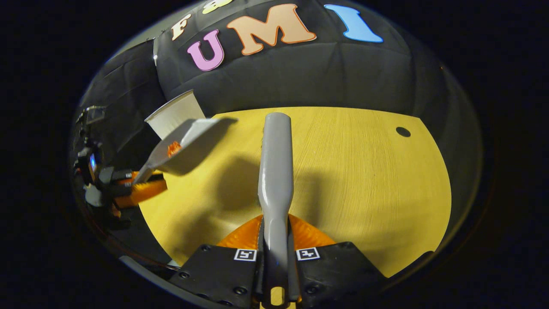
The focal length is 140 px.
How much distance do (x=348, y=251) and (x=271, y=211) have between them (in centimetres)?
6.7

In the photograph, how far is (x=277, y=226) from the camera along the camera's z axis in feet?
0.310

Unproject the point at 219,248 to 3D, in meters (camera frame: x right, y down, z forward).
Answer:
(-0.036, 0.066, 0.065)

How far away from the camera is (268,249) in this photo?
0.084m

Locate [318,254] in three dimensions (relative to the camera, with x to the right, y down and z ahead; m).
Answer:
(0.025, 0.064, 0.059)

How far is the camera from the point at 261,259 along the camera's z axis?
0.062 meters

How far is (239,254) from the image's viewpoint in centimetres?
6.1

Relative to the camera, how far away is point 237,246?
2.92 inches

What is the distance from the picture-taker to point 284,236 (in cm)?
9.1

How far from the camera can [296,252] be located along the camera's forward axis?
6.5 cm

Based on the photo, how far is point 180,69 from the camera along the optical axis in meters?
0.440

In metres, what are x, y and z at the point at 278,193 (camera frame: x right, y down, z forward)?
(0.002, 0.033, 0.107)

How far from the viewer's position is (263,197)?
0.349ft
